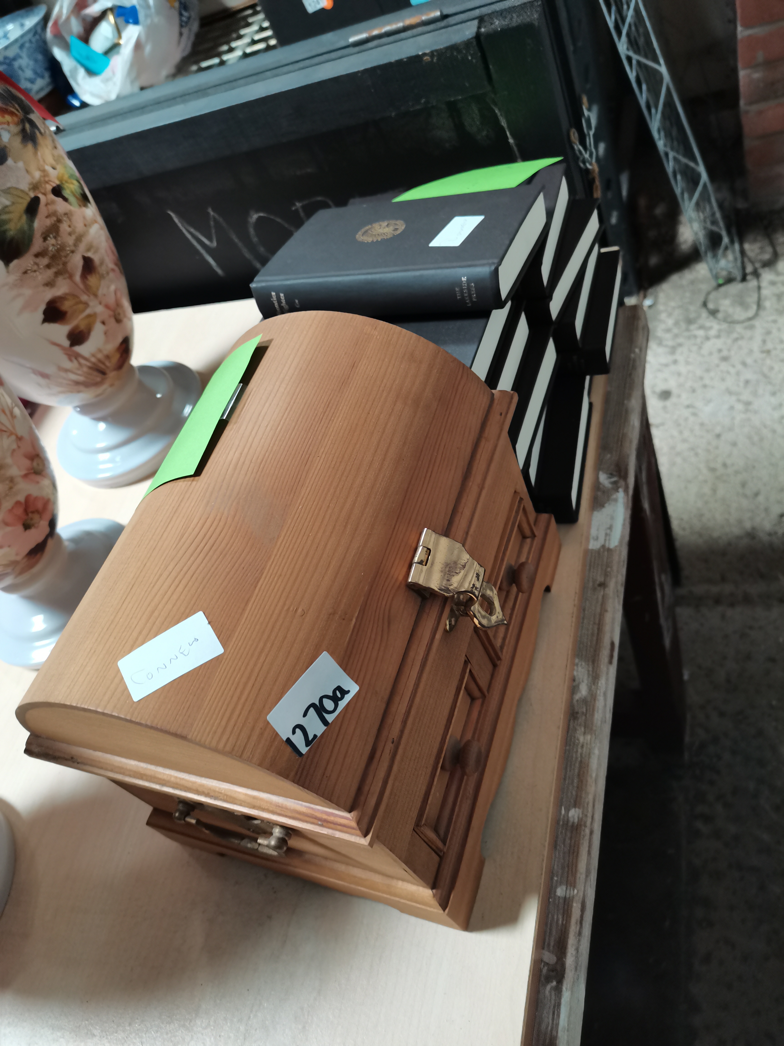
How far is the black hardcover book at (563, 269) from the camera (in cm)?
84.8
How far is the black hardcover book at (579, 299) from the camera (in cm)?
85.6
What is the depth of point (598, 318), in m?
0.894
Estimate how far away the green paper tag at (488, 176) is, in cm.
89.6
